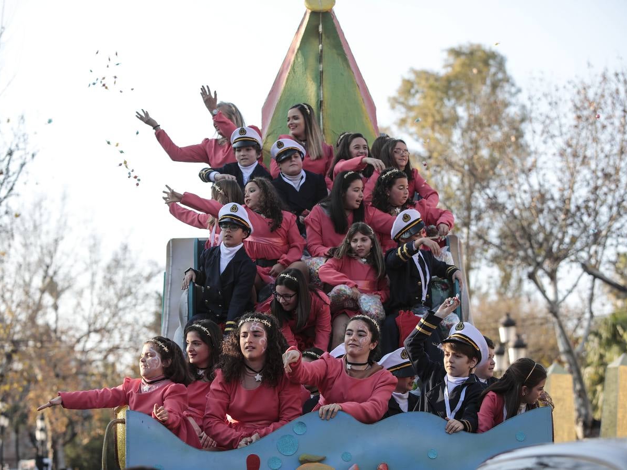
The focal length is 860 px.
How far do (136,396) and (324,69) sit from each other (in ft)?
19.0

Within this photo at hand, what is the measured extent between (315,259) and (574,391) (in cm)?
1466

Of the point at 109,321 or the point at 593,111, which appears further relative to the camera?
the point at 109,321

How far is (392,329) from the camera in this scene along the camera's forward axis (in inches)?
257

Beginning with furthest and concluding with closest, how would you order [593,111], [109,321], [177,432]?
1. [109,321]
2. [593,111]
3. [177,432]

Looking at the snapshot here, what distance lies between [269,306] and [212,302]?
459mm

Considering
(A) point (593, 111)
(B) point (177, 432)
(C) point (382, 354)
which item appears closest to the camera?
(B) point (177, 432)

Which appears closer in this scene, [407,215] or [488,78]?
[407,215]

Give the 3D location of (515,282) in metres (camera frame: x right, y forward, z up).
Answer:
(7.87, 33.55, -1.86)

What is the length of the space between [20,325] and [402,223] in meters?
21.1

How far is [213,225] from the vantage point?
25.7ft

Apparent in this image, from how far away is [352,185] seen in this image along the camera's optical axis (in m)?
7.57

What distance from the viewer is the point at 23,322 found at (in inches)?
1021

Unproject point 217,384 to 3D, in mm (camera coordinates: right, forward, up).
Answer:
(-575, 5164, -898)

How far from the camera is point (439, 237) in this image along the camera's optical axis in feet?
24.7

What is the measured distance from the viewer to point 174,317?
752cm

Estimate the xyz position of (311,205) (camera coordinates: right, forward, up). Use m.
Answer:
(-0.02, 8.26, 0.28)

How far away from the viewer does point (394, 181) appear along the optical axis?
7.73m

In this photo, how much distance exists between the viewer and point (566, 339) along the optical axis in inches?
775

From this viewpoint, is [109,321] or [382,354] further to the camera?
[109,321]

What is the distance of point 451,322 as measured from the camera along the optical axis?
22.0 feet

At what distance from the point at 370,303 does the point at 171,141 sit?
3685mm

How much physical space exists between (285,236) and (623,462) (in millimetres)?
5126
